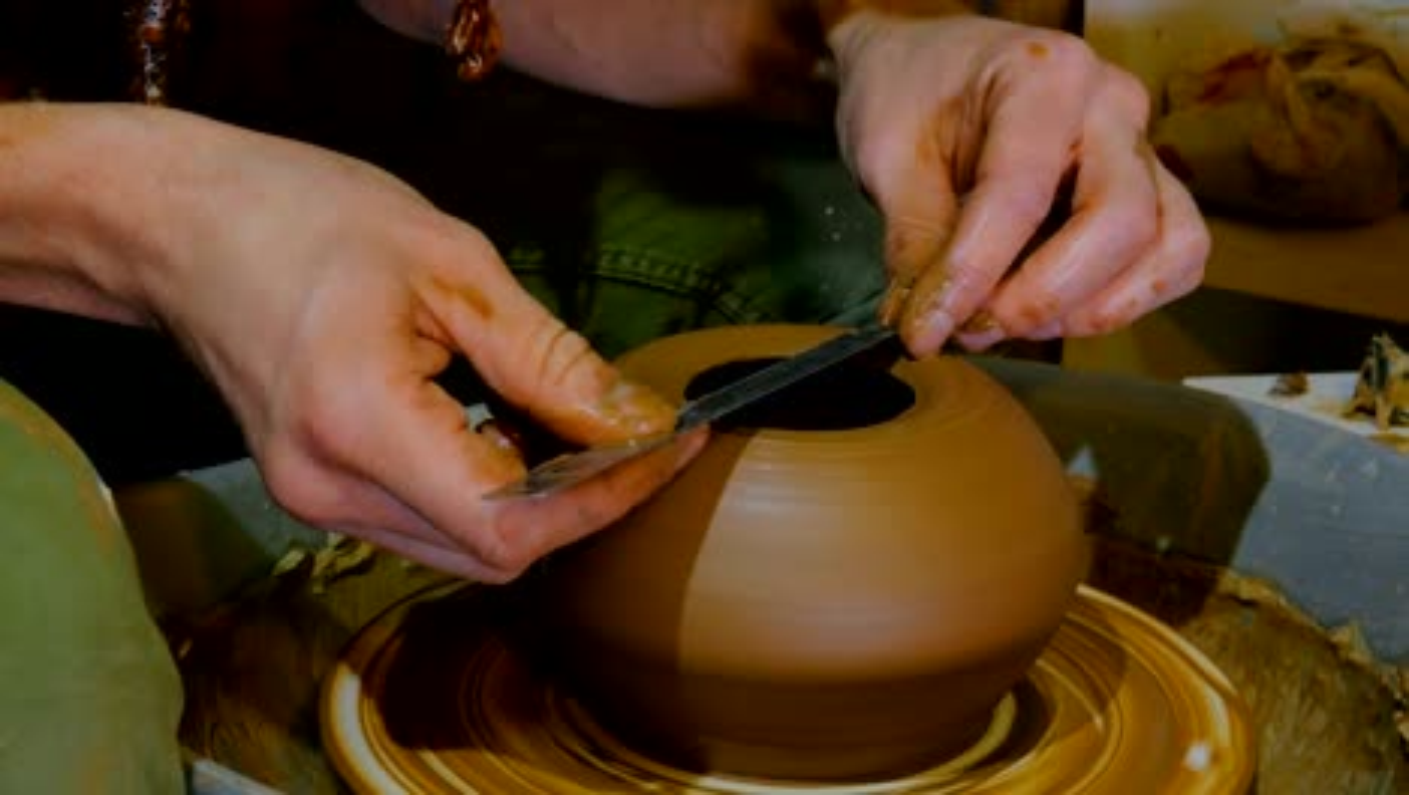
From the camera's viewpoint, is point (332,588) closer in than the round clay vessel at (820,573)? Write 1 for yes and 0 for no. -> 0
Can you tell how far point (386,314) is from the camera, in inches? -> approximately 31.7 inches
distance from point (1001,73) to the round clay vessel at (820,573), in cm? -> approximately 22.7 centimeters
